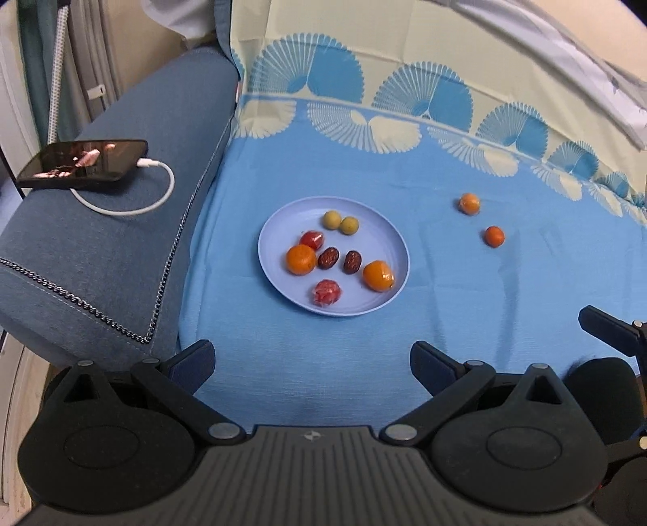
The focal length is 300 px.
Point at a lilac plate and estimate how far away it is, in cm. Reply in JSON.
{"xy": [378, 240], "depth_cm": 42.6}
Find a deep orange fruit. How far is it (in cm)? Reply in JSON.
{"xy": [299, 258], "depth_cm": 36.6}
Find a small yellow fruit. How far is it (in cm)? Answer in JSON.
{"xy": [349, 225], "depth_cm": 42.2}
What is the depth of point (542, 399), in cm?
7.1
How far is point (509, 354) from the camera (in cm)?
33.7
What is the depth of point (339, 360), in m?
0.323
